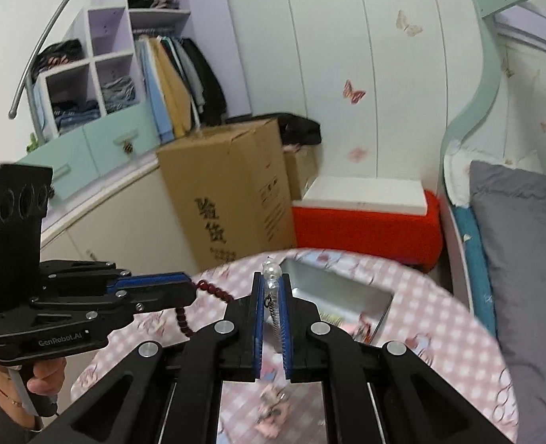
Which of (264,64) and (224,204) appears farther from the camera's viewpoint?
(264,64)

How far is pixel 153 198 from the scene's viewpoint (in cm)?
98.0

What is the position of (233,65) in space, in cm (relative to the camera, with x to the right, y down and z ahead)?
(-22.2, -89.5, 119.8)

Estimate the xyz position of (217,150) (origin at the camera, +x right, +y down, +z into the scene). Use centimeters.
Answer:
(-18.1, -23.5, 77.8)

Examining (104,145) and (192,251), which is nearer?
(104,145)

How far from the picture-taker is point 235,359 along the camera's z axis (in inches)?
2.63

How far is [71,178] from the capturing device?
0.700m

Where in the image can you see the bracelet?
[195,307]

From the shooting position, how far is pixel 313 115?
49.81 inches

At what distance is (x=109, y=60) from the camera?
29.33 inches

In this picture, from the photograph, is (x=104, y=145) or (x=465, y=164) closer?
(x=104, y=145)

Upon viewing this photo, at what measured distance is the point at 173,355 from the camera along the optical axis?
66 millimetres

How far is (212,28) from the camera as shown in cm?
107.8

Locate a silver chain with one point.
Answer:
(274, 311)

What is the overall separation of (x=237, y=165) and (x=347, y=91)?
77.7 cm

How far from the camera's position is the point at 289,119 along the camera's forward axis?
107.3 cm

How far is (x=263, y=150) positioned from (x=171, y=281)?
816 millimetres

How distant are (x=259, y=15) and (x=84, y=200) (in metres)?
1.287

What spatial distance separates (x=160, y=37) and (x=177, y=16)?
0.995 feet
